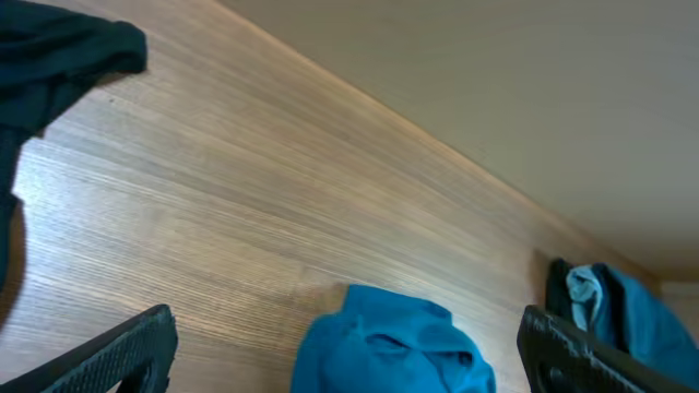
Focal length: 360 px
Compare the depth of the spot at <259, 348> and the spot at <334, 93>; which is closer to the camera?
Answer:
The spot at <259, 348>
what's the real distance the spot at <259, 348> to the spot at <334, 93>
Answer:
Approximately 35.2 centimeters
Need the farther of the spot at <131, 344> and the spot at <271, 199> from the camera.
Answer:
The spot at <271, 199>
camera to the spot at <292, 238> distance pls
Answer:
Approximately 42.6 centimeters
